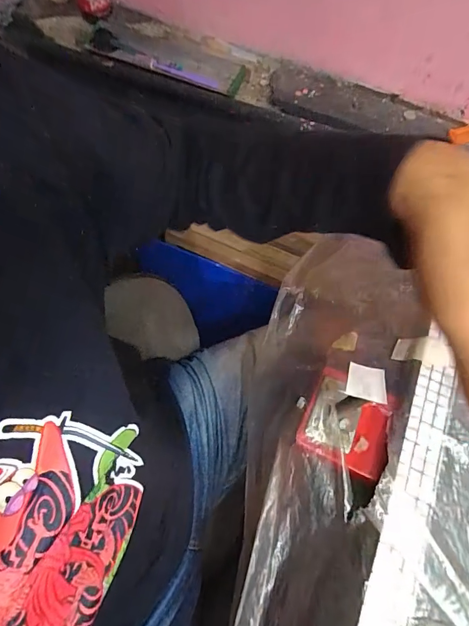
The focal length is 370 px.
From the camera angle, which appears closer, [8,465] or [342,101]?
[8,465]

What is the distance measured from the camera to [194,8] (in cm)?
78.0

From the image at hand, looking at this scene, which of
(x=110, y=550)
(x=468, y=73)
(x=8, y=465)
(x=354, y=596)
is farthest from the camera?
(x=468, y=73)

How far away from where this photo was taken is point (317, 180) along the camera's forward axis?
80.9 centimetres

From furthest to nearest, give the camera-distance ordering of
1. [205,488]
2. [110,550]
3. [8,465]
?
[205,488]
[110,550]
[8,465]

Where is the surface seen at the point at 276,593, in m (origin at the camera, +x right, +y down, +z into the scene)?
(0.033, 0.221, 0.311)

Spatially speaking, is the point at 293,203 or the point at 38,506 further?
the point at 293,203

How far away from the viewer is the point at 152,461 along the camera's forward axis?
0.462 m

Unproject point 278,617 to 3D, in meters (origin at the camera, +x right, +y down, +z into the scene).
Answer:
(0.033, 0.231, 0.301)

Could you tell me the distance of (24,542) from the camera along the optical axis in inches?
10.56

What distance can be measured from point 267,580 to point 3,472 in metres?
0.222

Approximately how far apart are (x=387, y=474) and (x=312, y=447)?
0.062m

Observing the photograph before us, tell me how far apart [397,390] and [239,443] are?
9.89 inches

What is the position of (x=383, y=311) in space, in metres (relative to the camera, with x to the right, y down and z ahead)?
(0.164, -0.004, 0.417)

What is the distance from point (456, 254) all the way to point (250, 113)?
0.681m

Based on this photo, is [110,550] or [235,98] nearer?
[110,550]

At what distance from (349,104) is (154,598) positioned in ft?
2.722

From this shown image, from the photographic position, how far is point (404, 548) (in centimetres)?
28.3

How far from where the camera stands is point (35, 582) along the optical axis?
0.933ft

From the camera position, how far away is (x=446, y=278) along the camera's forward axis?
17.5 centimetres

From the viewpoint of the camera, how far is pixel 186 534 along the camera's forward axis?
44.2 cm

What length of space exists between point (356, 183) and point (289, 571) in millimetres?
711

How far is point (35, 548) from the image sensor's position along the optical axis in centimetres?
26.9
